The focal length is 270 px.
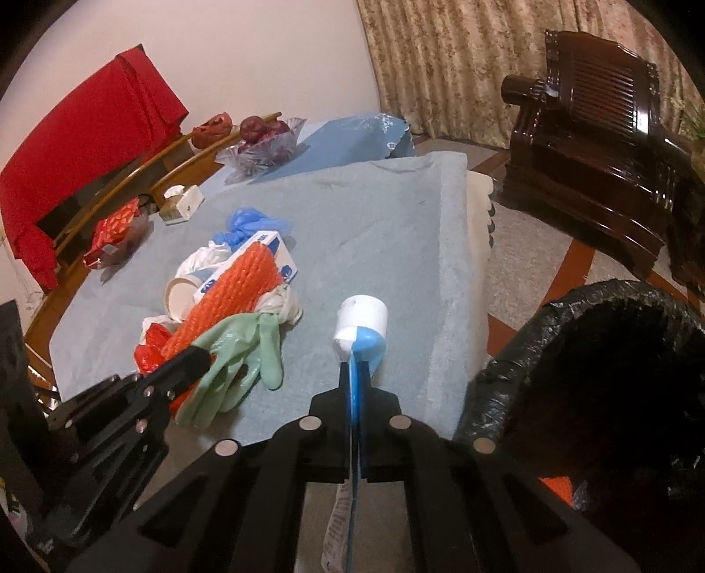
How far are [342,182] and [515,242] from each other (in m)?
0.855

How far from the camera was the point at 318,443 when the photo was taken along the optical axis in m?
0.075

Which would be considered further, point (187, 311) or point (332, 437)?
point (187, 311)

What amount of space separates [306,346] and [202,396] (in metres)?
0.098

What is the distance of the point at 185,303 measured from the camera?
0.244 meters

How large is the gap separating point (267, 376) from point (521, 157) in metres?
1.208

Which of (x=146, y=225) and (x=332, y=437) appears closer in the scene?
(x=332, y=437)

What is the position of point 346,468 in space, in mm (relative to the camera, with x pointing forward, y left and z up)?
(67, 2, -48)

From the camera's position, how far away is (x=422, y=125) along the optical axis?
1.919 m

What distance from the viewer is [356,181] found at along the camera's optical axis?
0.388 meters

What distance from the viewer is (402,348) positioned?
19.7cm

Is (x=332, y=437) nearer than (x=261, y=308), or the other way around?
(x=332, y=437)

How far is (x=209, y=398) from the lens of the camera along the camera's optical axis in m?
0.177

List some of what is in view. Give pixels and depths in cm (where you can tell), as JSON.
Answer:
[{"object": "black-lined trash bin", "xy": [617, 375]}, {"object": "white-blue toothpaste tube", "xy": [361, 326], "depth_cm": 12.9}, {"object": "red snack bag", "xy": [117, 229]}, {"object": "wooden chair rail", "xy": [110, 194]}]

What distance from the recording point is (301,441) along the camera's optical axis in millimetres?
71

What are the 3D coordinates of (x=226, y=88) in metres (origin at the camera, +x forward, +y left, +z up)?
(1.210, 0.820, 1.380)

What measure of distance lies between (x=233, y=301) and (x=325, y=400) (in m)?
0.154

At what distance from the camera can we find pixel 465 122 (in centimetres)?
162.9
